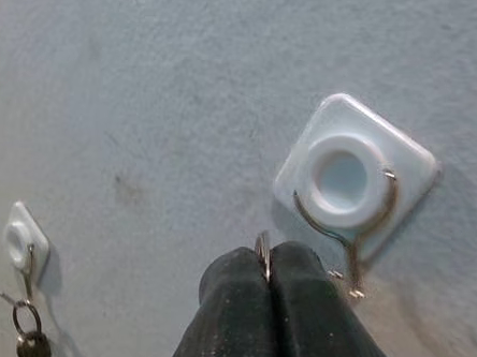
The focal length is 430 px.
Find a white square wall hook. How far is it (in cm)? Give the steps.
Position in the image: (341, 161)
Edges: (298, 139), (406, 214)
Apparent size = √((406 - 298)² + (214 - 139)²) = 131 px
Actual size ≈ 4.2 cm
Depth = focal length · actual size / apparent size = 430 · 4.2 / 131 = 13.8 cm
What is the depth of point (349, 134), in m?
0.129
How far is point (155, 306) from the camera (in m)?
0.214
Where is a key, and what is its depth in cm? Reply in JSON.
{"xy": [32, 347], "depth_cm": 27.8}
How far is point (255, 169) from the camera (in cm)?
16.0
